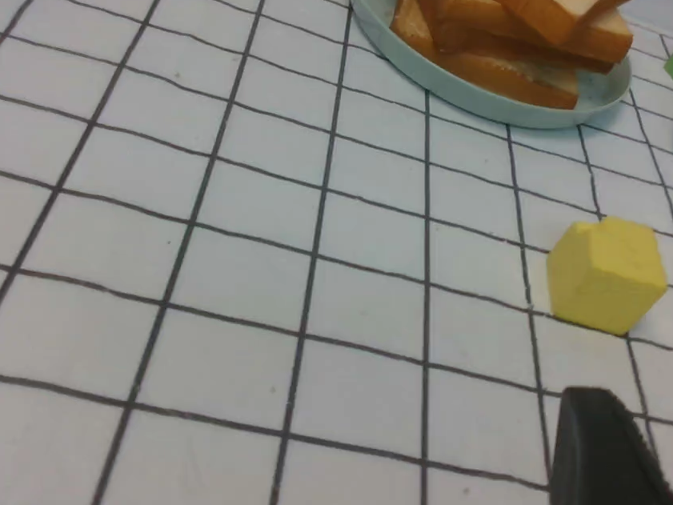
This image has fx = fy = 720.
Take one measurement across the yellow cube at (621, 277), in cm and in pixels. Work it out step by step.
Actual size ≈ 5.5 cm
Edge pixels: (546, 257), (665, 289)
Size in pixels = √((665 - 546)² + (289 - 257)²) = 123 px
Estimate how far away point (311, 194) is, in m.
0.32
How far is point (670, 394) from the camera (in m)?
0.31
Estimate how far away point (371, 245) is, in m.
0.32
